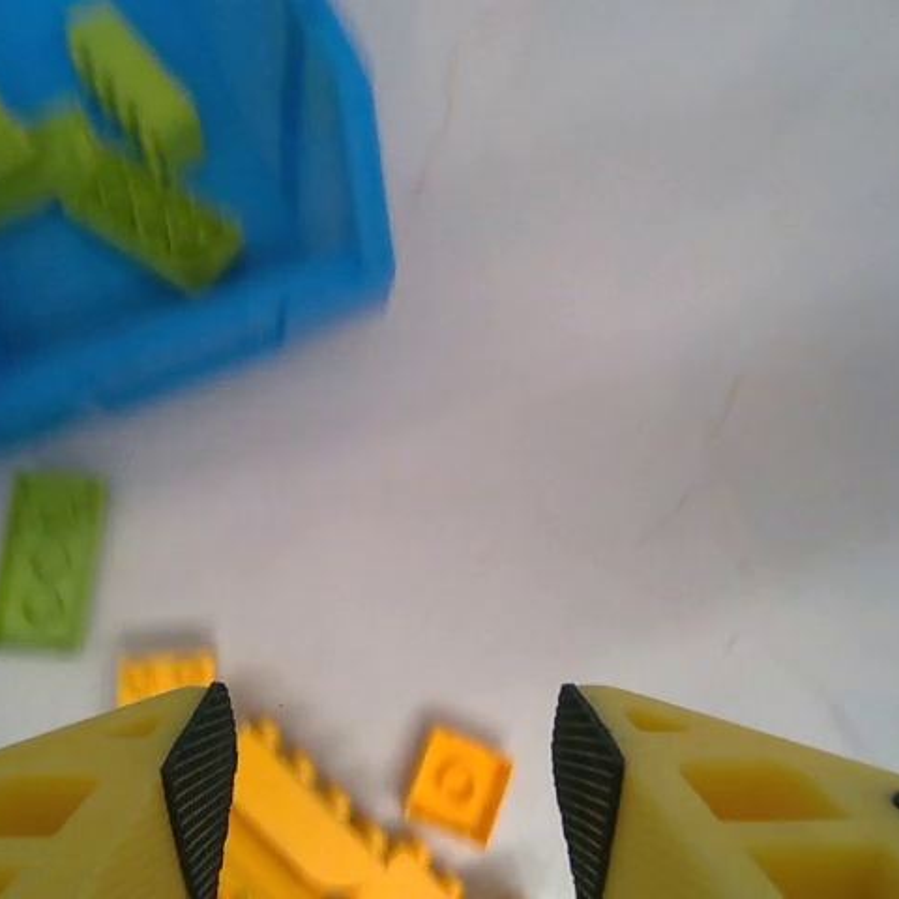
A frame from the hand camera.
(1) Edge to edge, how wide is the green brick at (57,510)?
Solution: Roughly 3.3 cm.
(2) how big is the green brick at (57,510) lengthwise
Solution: Roughly 6.1 cm.
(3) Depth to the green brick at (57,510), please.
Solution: Roughly 26.7 cm.
